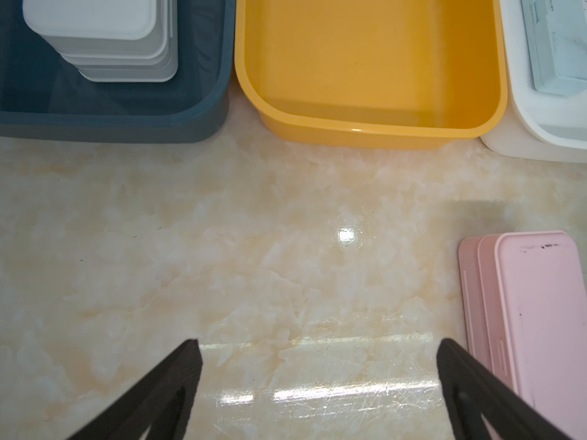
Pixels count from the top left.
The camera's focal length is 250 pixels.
The blue tray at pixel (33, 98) is at a depth of 232 mm.
The left/right gap between the gripper fingers and the top pink case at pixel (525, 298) measures 178 mm to the right.
Getting the TCP in line with the blue tray takes 271 mm to the left and 75 mm up.
In the gripper's forward direction, the gap from the tips to the top pink case measures 98 mm.
